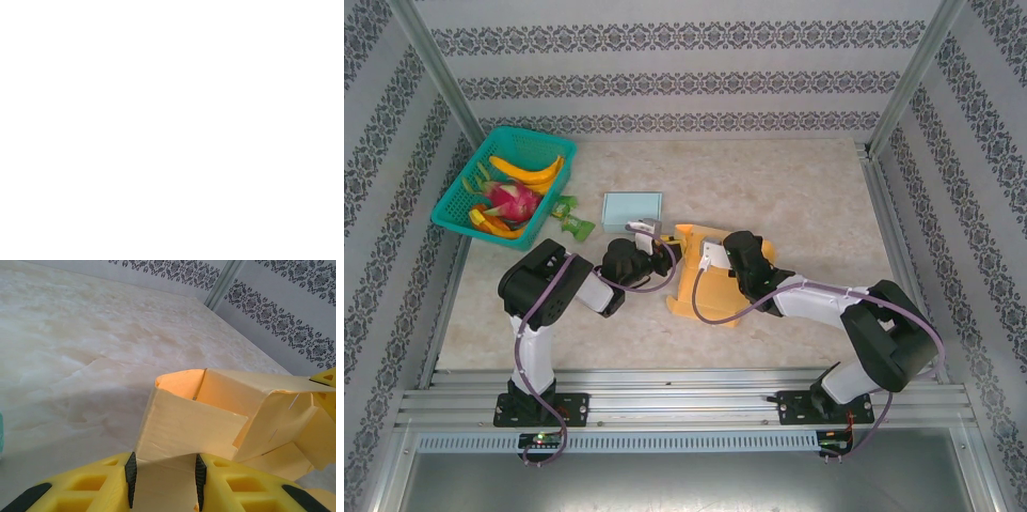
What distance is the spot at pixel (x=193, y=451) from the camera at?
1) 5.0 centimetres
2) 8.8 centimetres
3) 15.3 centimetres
2) 8.8 centimetres
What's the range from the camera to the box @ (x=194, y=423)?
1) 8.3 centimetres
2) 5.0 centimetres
1) 8.3 centimetres
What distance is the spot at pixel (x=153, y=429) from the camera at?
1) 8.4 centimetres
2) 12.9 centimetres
1) 8.4 centimetres
